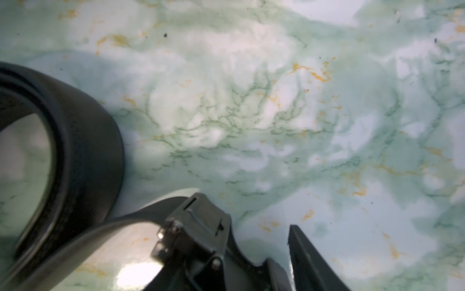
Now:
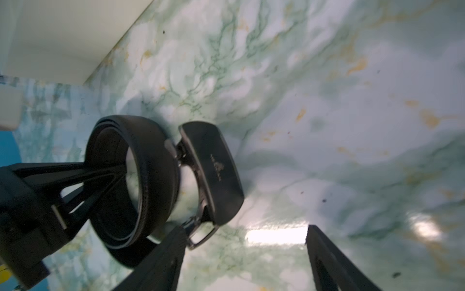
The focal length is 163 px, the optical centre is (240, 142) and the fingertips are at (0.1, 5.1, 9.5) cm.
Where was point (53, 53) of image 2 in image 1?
out of view
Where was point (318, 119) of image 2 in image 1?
[322, 225]
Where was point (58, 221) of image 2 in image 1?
out of view
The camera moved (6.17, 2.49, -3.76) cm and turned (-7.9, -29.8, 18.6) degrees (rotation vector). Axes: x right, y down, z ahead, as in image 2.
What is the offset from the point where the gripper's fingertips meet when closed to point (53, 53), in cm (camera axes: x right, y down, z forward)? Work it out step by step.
Same point in image 1: out of view, so can't triangulate
Depth by eye: about 18.2 cm
Right of the camera: about -21.0 cm
Down from the camera: about -9.2 cm
From the fingertips = (right, down, depth) - fingertips = (-21.0, -9.2, 18.2) - (0.1, 5.1, 9.5) = (-21.1, -14.3, 8.7) cm
If I closed now, would that point be between the fingertips? no
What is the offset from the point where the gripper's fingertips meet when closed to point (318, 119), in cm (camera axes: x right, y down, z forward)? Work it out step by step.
Same point in image 1: (322, 225)
Lens distortion: small
With the camera's turn undone = (322, 225) rotated by (7.9, 29.8, -18.6) degrees = (512, 176)
Parallax in x = 512 - 318 = 194 px
Pixels from centre = 512 - 240 = 272 px
Depth = (focal length * move right - pixels from centre * move ahead) / parallax = (163 * 6.17 - 272 * (-3.76)) / 194 = (1005.71 - (-1022.72)) / 194 = 2028.43 / 194 = 10.5 cm
Right of the camera = (x - centre x) * depth / focal length = (318 - 240) * 10.5 / 163 = 5.0 cm
Down from the camera = (y - centre y) * depth / focal length = (119 - 142) * 10.5 / 163 = -1.5 cm
From the fingertips = (right, down, depth) - fingertips = (5.0, -1.5, 10.5) - (0.1, 5.1, 9.5) = (4.9, -6.6, 1.0) cm
If I closed now, would that point be between the fingertips? no
